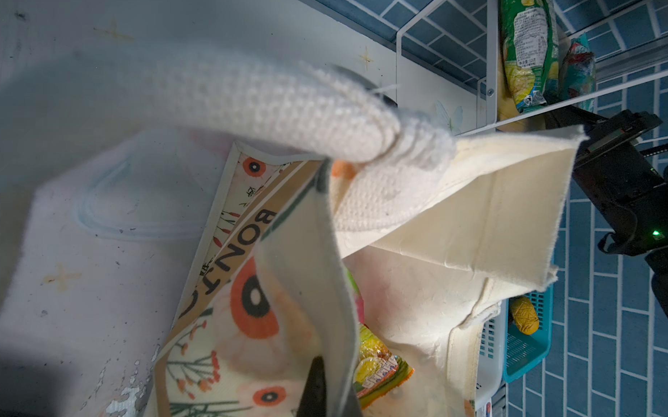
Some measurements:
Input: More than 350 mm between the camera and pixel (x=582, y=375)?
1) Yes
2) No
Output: 1)
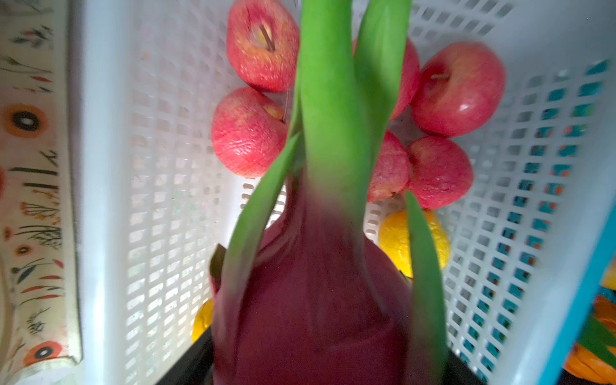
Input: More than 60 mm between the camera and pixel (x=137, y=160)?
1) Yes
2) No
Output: 1)
